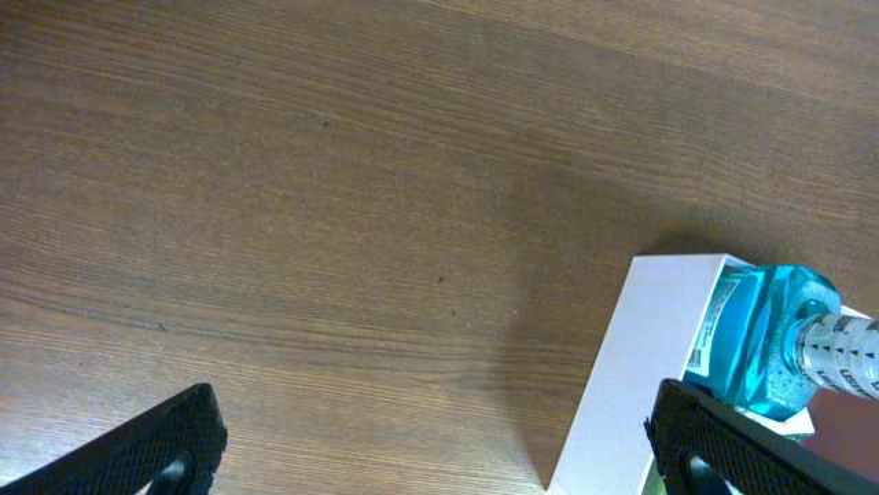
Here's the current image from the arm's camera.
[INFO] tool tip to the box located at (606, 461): 0.241 metres.
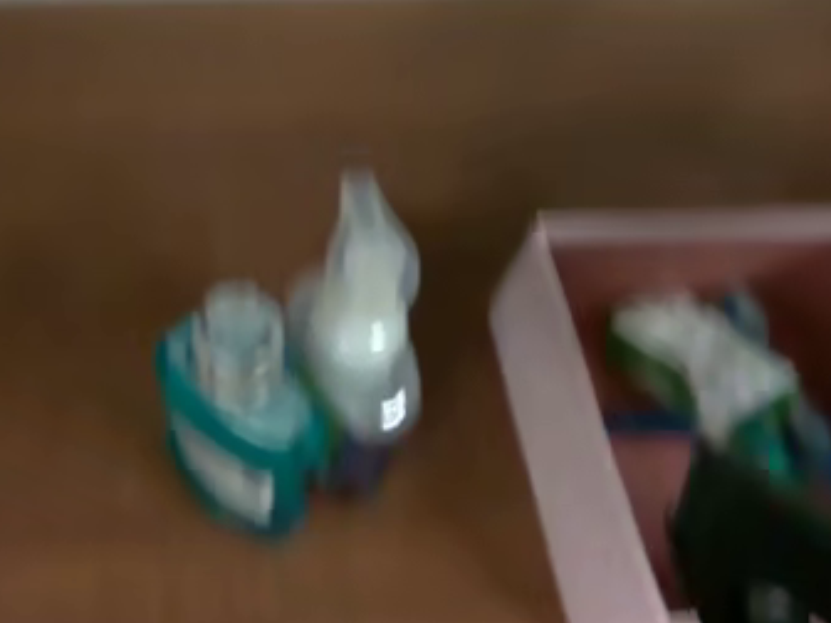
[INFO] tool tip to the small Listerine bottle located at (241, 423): 0.211 metres.
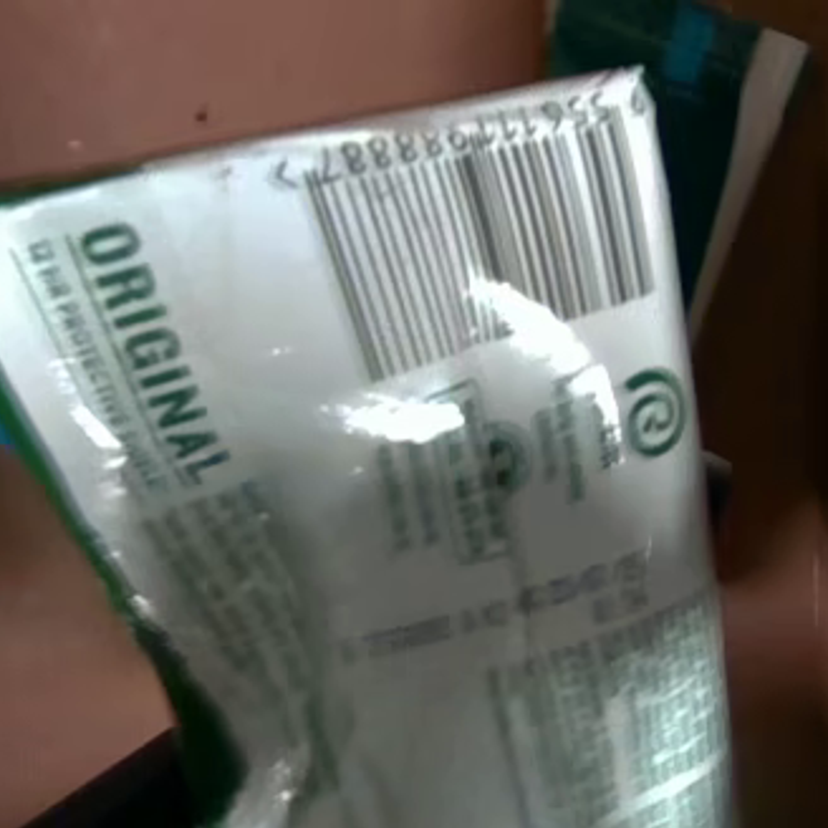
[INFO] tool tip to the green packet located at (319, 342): 0.056 metres.
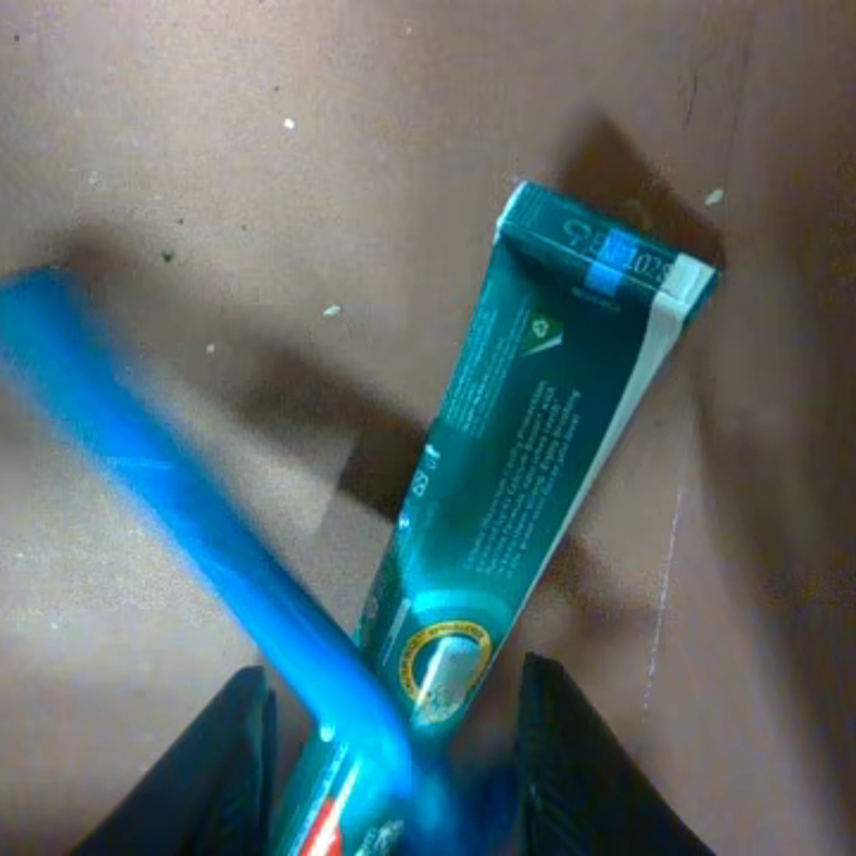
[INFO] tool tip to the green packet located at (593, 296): 0.057 metres.
